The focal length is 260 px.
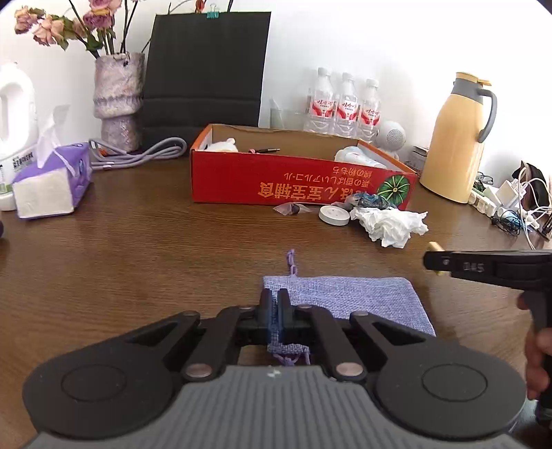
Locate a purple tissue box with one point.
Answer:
(52,180)

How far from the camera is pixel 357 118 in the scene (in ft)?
1.850

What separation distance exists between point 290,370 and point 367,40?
2.367ft

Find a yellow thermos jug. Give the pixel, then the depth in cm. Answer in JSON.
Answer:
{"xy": [455, 138], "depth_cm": 44.1}

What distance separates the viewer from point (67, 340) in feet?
0.419

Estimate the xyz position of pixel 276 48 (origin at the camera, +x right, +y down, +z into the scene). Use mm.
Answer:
(5, -436, 504)

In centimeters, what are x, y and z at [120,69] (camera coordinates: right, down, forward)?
(-32.6, -34.2, 39.4)

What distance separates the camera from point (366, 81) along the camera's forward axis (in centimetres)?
53.1

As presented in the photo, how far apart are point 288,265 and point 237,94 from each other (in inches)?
15.24

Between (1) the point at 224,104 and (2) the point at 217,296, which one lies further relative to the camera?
(1) the point at 224,104

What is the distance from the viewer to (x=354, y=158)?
38.7cm

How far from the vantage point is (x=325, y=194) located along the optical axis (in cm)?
34.2

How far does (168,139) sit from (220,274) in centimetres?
35.3

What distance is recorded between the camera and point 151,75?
0.421 m

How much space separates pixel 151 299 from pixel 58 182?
0.712ft

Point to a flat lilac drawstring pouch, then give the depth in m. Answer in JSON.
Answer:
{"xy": [348, 299], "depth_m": 0.192}

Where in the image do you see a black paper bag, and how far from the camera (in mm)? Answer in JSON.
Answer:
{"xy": [204, 69], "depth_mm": 430}

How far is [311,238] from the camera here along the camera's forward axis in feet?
0.934

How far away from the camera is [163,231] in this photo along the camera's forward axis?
0.261 metres

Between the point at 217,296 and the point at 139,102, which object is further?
the point at 139,102

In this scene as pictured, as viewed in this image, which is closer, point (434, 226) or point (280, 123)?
point (434, 226)
